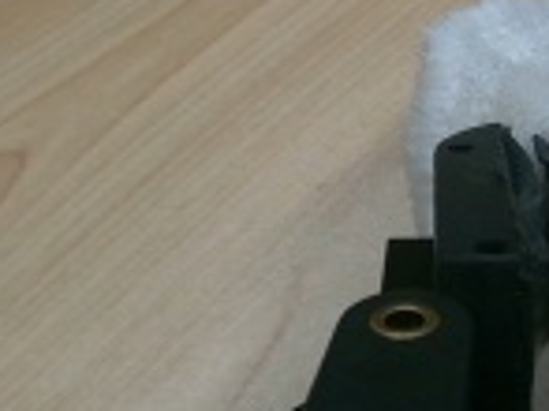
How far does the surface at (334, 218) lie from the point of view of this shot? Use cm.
15.9 cm from the camera.
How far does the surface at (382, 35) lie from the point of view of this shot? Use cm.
18.2 cm from the camera.
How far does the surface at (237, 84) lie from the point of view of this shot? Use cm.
18.0 cm from the camera.
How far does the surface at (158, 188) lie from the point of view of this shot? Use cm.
16.9 cm from the camera.
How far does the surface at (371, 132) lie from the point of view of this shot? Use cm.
16.8 cm from the camera.
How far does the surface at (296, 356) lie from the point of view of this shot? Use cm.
14.6 cm from the camera.
